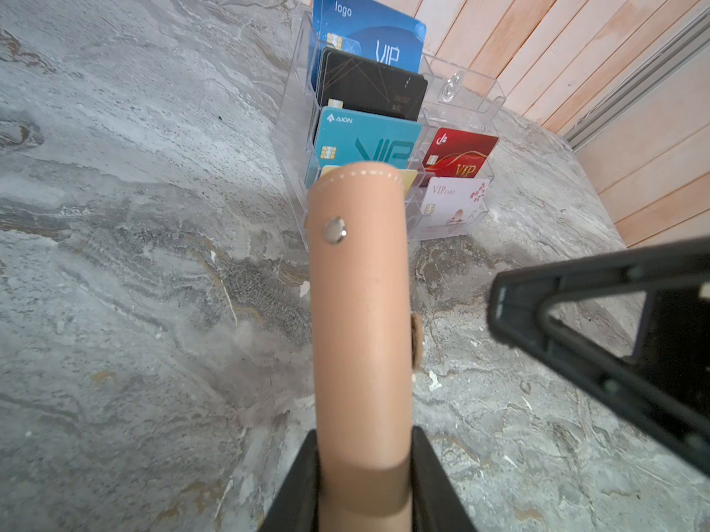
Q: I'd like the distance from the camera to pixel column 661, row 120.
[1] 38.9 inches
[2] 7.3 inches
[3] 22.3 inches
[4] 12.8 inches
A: 3
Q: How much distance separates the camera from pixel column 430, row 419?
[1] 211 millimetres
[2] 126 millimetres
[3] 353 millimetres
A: 1
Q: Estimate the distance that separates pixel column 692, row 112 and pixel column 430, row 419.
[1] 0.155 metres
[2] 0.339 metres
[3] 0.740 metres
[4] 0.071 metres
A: 3
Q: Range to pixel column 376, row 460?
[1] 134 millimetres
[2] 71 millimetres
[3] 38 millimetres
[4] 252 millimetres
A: 2
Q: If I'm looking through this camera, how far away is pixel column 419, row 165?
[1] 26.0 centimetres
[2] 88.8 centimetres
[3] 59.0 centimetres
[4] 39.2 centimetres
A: 1
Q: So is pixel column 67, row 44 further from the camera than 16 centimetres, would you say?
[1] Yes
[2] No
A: 1
